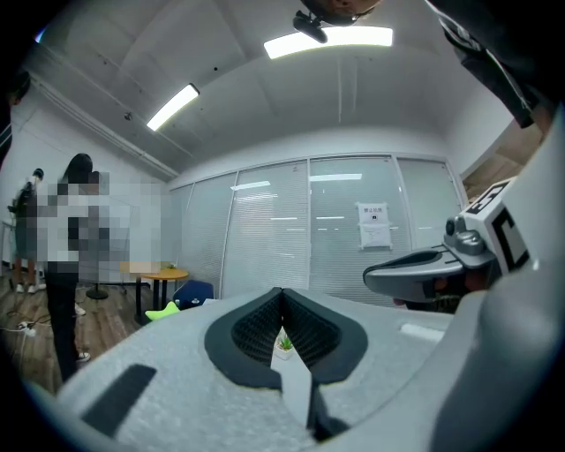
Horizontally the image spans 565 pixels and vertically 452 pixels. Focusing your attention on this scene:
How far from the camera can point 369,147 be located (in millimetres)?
1442

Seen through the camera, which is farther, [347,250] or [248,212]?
[248,212]

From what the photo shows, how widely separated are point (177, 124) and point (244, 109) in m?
1.655

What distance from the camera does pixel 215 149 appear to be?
240.1 centimetres

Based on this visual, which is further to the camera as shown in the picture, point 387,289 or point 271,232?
point 271,232

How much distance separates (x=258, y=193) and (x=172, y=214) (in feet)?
6.830

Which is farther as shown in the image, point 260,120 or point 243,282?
point 260,120

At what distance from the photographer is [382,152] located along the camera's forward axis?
1360 mm

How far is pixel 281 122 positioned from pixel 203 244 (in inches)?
95.32

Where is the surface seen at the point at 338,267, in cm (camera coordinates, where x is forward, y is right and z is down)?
(124.5, 56.6, 45.4)

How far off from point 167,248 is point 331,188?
3.091 meters

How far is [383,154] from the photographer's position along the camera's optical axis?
1348 mm

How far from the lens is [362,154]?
1.436 m

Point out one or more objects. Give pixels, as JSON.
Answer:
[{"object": "small plant", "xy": [285, 342]}]

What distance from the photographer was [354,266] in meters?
1.201

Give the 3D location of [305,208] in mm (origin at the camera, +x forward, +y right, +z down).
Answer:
(1511, 262, -163)

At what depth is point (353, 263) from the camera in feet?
3.967

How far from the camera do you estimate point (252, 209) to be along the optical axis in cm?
172.7
